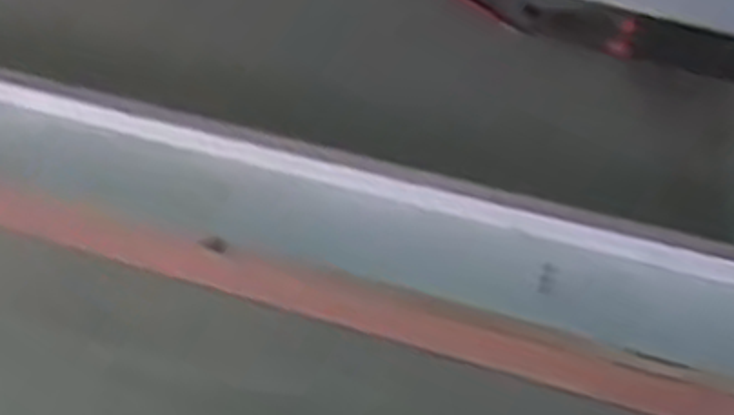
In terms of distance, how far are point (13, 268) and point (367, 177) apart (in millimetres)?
309

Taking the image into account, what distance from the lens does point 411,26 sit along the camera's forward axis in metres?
1.187

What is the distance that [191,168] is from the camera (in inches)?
39.53

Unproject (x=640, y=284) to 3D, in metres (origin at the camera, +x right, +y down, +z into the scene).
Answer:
(0.205, 0.058, 0.924)

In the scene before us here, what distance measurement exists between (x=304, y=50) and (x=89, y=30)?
0.236m

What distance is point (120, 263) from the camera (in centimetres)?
96.7

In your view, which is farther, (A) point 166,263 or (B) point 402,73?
(B) point 402,73

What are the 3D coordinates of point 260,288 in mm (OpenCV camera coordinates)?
(-84, 64, 932)

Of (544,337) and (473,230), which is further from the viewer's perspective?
(473,230)

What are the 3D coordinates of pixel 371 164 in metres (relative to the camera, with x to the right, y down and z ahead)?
(0.003, -0.036, 1.005)

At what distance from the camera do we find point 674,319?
0.918 meters

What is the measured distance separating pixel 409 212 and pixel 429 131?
0.271 meters

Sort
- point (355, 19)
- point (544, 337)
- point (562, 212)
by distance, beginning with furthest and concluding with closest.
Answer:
point (355, 19) → point (562, 212) → point (544, 337)

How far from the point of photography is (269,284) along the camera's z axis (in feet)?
3.042

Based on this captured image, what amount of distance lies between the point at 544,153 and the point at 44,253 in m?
0.521

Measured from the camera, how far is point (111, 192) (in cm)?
99.2

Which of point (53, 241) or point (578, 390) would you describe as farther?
point (53, 241)

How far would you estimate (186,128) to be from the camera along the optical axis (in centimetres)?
101.4

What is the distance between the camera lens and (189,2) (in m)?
1.215

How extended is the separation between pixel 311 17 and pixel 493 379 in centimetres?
46.8

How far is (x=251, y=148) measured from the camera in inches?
39.80

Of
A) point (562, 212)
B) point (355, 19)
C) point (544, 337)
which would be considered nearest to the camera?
point (544, 337)

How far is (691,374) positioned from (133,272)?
43.6 centimetres
